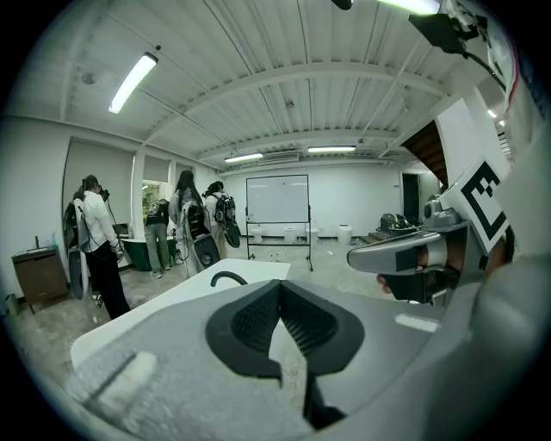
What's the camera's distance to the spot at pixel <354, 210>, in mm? Roughly 3810 mm.
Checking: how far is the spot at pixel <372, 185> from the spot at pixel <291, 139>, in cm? Roughly 299.2 cm in a straight line.
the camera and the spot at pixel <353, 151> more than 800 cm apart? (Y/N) N
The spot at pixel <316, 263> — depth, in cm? Roughly 235.8 cm from the viewpoint.
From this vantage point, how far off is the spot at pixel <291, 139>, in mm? It's 2696 mm away.
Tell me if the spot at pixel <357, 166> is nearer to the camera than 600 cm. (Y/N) Y
